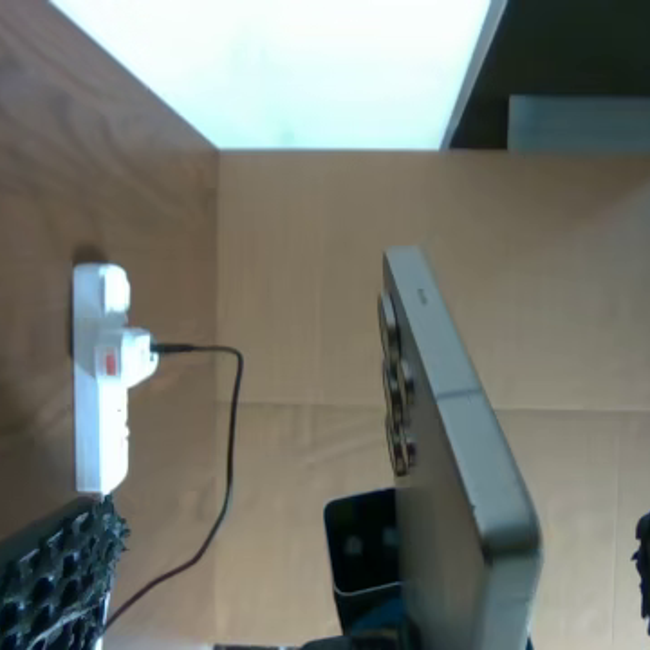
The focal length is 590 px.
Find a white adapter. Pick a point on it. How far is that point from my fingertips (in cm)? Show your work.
Where the fingertips would meet: at (380, 533), depth ~ 9.5 cm
White adapter: at (114, 358), depth ~ 50.6 cm
Ahead = object depth - fingertip depth = 50.6 - 9.5 = 41.1 cm
Right of the fingertips ~ -23.4 cm
Down from the fingertips ~ -0.5 cm
Distance = sqrt(ahead**2 + right**2 + down**2) = sqrt(41.1**2 + (-23.4)**2 + (-0.5)**2) = 47.3 cm
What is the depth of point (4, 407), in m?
0.427
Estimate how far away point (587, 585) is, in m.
0.950
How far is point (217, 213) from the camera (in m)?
0.949
